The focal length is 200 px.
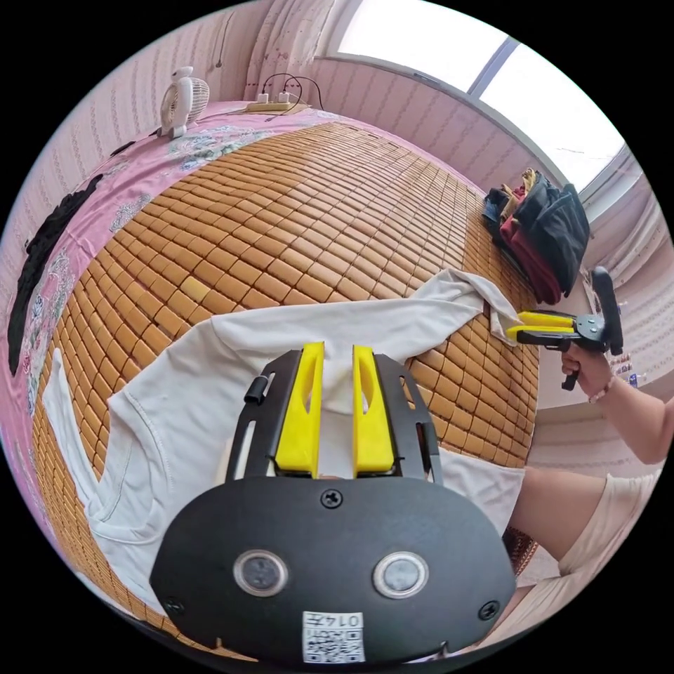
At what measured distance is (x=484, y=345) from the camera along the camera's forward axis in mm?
312

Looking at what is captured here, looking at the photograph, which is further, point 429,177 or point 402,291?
point 429,177

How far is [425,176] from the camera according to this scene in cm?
49.9

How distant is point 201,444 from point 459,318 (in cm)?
41.0

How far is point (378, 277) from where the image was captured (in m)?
0.291

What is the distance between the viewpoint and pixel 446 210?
1.435ft

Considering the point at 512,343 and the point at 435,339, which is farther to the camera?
the point at 512,343

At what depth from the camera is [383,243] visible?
0.320 m

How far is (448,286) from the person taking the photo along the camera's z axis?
0.325 m

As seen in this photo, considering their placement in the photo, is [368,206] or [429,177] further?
[429,177]

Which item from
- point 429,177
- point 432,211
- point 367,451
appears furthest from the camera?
point 429,177

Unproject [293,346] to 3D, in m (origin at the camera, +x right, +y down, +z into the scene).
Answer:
(-0.053, 0.003, 0.219)

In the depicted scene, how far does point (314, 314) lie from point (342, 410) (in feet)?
0.384

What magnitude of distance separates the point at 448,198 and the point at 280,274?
0.613m

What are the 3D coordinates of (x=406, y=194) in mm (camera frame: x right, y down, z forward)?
(171, -384, 411)

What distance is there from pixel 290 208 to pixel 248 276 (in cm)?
16.9

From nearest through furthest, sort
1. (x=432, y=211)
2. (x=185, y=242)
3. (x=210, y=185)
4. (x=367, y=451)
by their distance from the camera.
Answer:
(x=367, y=451) < (x=185, y=242) < (x=210, y=185) < (x=432, y=211)

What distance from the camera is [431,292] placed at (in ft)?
1.009

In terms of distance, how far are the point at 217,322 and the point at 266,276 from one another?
9.2cm

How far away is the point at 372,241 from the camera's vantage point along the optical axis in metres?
0.314

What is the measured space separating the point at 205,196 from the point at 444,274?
19.25 inches

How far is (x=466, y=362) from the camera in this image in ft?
0.942

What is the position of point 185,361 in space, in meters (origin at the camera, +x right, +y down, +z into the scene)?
(-0.177, 0.021, 0.186)
